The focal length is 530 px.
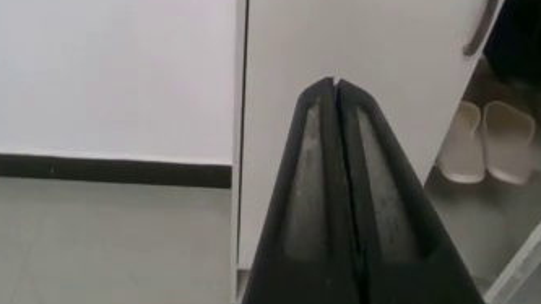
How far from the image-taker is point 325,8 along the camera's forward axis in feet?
1.243

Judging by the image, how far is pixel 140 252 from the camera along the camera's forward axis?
80.4 cm

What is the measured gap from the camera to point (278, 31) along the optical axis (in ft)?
1.290

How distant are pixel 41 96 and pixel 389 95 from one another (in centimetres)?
51.6

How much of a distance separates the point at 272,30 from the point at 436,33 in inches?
4.94

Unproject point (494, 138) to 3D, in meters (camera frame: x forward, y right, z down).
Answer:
(0.632, 0.271, -0.016)

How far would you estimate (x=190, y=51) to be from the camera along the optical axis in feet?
2.234

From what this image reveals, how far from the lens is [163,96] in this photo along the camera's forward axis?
0.743 metres

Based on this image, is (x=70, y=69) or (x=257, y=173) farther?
(x=70, y=69)

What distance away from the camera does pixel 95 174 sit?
0.858 meters

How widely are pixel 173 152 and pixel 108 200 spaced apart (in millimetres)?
133

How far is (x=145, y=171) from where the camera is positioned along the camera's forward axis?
85.4cm

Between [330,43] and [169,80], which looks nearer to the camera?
[330,43]

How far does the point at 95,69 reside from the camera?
0.708 meters

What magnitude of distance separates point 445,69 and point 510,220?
0.396m

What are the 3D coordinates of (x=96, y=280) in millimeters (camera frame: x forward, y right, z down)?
(774, -246, 181)

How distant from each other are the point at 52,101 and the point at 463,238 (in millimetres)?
609

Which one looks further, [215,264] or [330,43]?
[215,264]

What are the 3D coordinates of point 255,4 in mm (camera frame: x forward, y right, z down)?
(374, -10, -106)

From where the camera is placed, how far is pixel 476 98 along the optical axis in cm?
66.9

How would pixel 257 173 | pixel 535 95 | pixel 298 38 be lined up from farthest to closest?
pixel 535 95 > pixel 257 173 > pixel 298 38

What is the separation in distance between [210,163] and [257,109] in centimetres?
40.2

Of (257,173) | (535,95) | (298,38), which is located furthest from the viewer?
(535,95)
